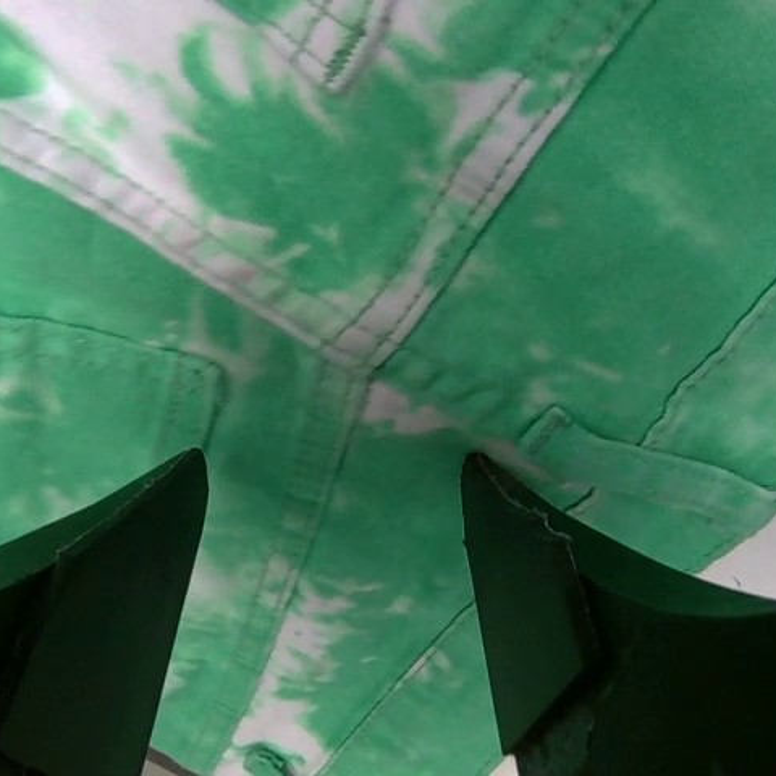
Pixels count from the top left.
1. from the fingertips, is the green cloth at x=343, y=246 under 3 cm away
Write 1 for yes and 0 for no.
0
